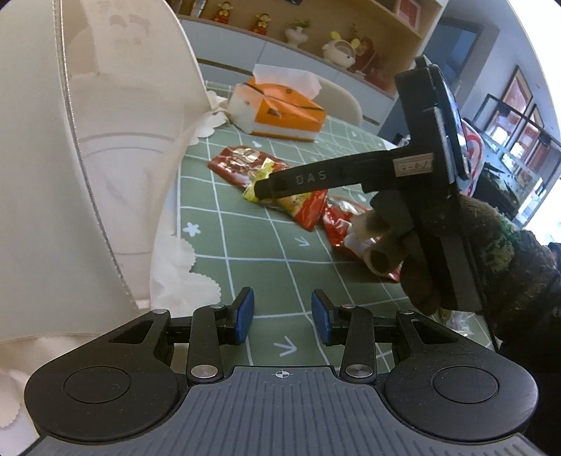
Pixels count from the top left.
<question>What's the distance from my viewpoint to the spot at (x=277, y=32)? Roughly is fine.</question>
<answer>approximately 1161 mm</answer>
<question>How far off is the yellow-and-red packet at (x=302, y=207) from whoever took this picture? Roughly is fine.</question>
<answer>approximately 259 mm</answer>
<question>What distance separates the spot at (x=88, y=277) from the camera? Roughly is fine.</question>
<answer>approximately 91 mm</answer>
